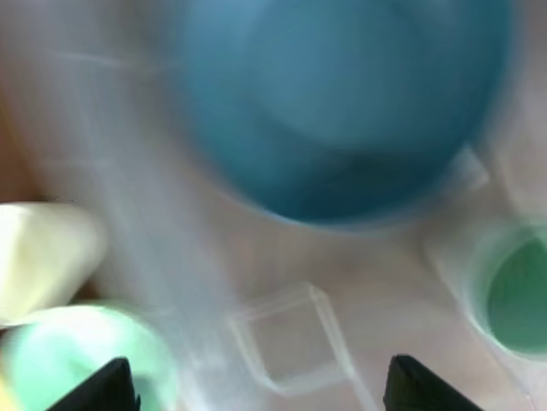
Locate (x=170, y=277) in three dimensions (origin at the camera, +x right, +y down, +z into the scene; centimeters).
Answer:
(-8.0, 5.6, 34.4)

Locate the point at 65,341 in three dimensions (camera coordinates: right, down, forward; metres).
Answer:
(-0.166, 0.108, 0.348)

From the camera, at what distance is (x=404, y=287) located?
34.7 centimetres

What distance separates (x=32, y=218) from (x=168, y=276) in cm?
10.6

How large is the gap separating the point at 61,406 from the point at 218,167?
234mm

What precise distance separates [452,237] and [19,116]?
332 mm

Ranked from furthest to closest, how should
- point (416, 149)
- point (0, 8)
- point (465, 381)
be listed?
point (465, 381) → point (0, 8) → point (416, 149)

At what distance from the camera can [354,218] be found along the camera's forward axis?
262 mm

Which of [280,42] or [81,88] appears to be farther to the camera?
[81,88]

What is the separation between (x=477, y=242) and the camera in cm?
34.1

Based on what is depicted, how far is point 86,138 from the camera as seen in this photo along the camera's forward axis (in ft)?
1.064

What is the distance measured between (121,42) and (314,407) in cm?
31.8

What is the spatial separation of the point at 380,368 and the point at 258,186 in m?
0.188

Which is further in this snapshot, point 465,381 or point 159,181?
point 465,381

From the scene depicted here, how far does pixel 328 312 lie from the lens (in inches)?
13.75

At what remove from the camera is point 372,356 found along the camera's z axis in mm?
356

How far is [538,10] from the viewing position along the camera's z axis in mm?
313

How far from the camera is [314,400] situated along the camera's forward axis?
14.28 inches

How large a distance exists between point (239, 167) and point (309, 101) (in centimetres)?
6.4

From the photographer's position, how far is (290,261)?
0.342 meters

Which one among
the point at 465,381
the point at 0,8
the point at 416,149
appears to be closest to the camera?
the point at 416,149

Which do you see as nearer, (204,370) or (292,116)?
(292,116)

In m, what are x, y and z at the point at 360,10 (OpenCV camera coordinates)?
(0.055, -0.124, 0.290)
